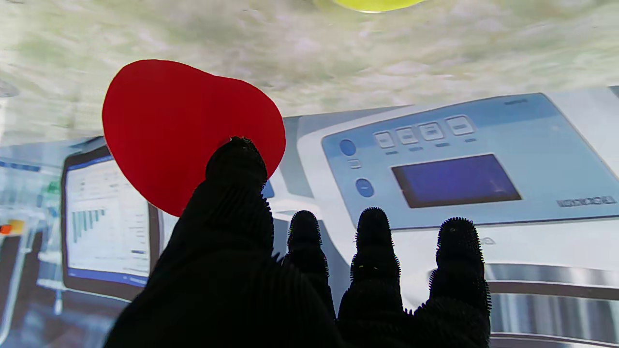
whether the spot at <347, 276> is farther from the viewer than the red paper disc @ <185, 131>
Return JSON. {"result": true}
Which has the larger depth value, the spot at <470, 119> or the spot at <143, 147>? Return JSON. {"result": "spot at <470, 119>"}
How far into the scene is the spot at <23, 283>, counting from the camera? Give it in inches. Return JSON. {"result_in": 27.1}
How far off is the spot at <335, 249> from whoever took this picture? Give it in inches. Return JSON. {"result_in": 15.5}
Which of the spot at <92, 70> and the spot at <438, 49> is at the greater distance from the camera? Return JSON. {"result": "spot at <92, 70>"}
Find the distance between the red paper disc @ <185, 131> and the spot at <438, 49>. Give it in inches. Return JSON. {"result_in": 8.3}
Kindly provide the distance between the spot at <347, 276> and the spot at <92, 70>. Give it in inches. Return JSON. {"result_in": 15.4}
